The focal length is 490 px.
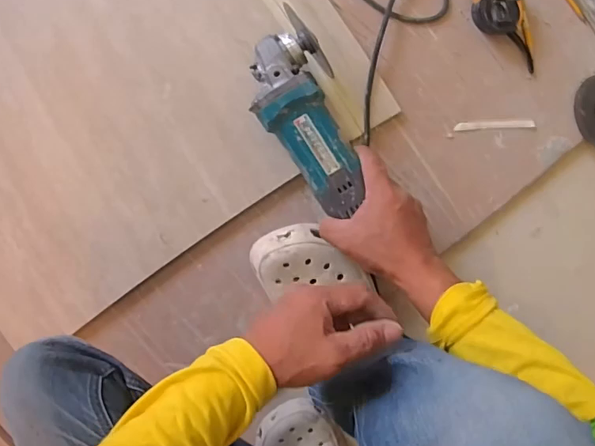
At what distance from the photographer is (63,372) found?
388mm

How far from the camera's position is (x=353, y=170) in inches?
19.32

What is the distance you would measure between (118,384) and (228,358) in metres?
0.14

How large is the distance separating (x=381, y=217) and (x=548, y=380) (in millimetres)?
217

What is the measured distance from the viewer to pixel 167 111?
0.55m

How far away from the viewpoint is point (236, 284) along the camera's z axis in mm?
595

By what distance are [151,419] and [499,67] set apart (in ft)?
1.76

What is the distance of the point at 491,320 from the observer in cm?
39.9

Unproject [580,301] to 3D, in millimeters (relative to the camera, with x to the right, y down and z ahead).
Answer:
(410, 104, 621)

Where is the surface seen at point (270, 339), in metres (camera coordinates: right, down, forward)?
(-0.020, 0.087, 0.361)

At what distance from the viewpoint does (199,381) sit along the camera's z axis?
345mm

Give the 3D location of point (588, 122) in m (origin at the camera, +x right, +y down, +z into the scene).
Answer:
(0.371, -0.143, 0.546)

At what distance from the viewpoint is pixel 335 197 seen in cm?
49.6

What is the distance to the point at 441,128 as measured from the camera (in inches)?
22.17

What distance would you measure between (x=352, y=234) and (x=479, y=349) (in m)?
0.17

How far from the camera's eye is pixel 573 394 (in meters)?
0.32

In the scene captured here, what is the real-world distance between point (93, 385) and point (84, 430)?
44 mm
